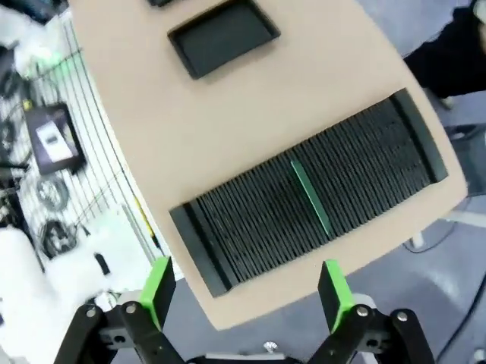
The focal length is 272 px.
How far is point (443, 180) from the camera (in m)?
0.438
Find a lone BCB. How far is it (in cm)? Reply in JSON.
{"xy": [311, 198], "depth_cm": 45.2}
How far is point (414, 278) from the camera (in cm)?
127.9
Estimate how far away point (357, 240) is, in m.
0.464
